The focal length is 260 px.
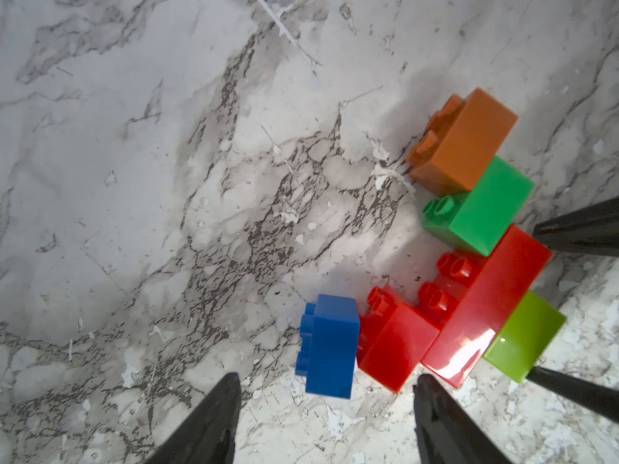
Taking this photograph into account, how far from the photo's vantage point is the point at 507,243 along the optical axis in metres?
0.097

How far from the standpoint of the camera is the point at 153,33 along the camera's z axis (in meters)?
0.136

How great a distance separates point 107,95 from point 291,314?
0.141 m

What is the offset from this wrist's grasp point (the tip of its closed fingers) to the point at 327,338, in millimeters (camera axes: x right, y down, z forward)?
(1, -13, 6)

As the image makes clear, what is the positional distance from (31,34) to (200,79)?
88 mm

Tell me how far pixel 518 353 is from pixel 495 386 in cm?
4.1

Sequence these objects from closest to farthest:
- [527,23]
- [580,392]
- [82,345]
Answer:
[580,392], [527,23], [82,345]

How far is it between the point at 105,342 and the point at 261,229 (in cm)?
10.4

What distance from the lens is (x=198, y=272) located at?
140 millimetres

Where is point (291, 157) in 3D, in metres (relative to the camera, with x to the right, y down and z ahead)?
(-0.008, -0.035, 0.133)

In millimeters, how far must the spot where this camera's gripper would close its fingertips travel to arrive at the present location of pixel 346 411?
60

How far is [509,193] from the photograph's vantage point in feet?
0.310

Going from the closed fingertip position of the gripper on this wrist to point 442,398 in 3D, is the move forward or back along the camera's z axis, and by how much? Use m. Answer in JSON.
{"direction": "back", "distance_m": 0.021}

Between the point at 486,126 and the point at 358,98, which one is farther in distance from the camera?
the point at 358,98

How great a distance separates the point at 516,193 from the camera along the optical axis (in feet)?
0.309

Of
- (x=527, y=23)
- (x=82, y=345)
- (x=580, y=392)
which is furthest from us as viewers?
(x=82, y=345)

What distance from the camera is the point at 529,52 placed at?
12.1 centimetres

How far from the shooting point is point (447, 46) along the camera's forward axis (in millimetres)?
124

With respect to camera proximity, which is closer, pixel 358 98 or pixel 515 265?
pixel 515 265

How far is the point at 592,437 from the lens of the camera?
0.127 metres

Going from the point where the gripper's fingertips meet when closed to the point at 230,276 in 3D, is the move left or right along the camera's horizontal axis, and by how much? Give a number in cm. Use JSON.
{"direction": "left", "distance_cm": 4.7}

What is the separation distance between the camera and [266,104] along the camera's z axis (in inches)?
5.22

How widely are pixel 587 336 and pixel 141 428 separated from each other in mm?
243

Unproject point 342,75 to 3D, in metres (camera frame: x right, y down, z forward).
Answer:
(0.017, -0.072, 0.129)

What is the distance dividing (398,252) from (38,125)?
195 mm

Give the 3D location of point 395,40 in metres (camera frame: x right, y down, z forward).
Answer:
(0.042, -0.087, 0.126)

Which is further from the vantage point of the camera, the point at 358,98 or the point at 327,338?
the point at 358,98
